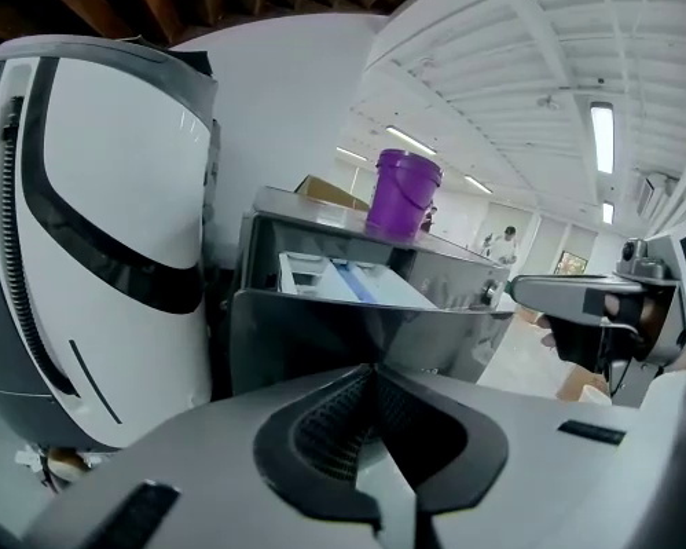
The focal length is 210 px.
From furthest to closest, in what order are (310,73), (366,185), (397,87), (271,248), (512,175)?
1. (366,185)
2. (512,175)
3. (397,87)
4. (310,73)
5. (271,248)

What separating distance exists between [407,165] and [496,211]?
6.13m

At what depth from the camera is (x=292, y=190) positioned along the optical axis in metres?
1.53

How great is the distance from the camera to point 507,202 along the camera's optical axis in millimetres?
4381

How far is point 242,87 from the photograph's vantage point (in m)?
1.00

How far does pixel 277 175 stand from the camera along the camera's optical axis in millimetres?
1423

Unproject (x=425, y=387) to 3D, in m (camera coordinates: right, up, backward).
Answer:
(0.032, -0.047, -0.075)

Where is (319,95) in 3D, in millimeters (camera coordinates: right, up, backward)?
(-208, 1294, -1215)

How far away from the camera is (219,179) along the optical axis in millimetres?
1270

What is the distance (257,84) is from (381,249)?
156.0 cm

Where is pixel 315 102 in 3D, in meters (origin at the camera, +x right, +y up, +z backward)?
(-0.235, 1.242, -1.235)

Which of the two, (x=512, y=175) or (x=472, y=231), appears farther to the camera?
(x=472, y=231)

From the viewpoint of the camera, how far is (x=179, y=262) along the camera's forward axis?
35.5 centimetres

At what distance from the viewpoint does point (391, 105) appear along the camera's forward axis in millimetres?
2564

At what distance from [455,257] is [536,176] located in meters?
4.57

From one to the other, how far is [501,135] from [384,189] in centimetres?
337.6

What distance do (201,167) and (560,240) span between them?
6352mm

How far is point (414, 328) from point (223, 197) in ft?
5.35

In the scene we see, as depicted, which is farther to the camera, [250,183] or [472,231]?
[472,231]

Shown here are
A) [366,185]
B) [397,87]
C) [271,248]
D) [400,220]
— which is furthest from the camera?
[366,185]

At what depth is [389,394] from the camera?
8.6cm

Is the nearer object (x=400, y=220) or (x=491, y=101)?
(x=400, y=220)

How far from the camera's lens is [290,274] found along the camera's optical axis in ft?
0.65
